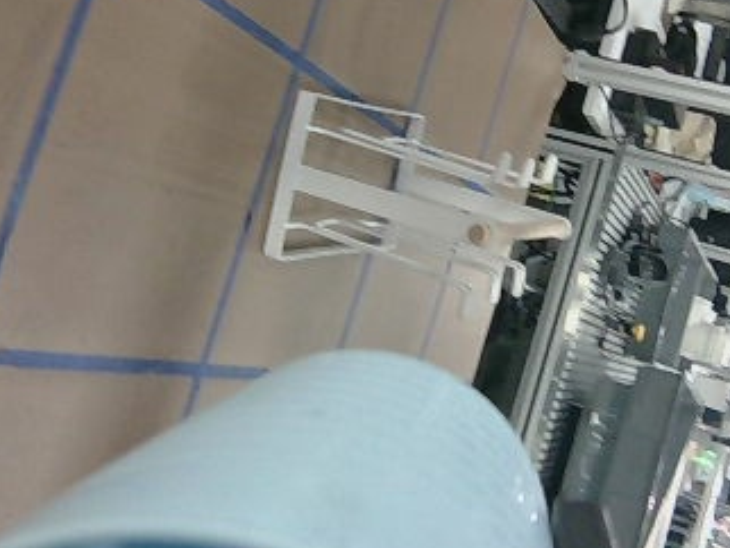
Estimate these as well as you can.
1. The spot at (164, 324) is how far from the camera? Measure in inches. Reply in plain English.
The spot at (164, 324) has a depth from the camera of 29.1 inches.
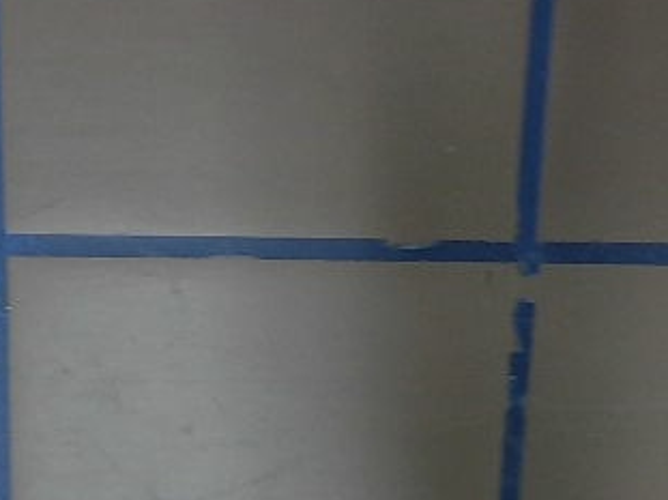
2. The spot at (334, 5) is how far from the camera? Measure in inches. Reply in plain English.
The spot at (334, 5) has a depth from the camera of 18.3 inches.
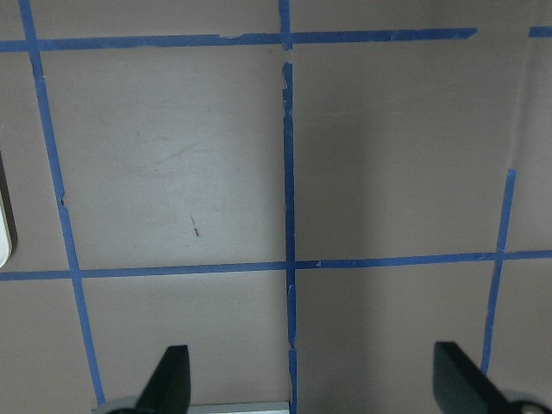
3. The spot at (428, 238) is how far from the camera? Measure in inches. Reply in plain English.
The spot at (428, 238) has a depth from the camera of 17.8 inches.
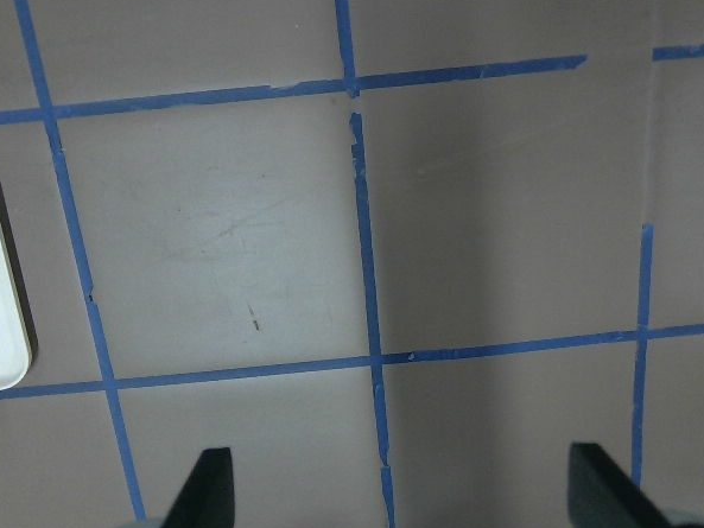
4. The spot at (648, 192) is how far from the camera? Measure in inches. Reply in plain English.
The spot at (648, 192) has a depth from the camera of 18.1 inches.
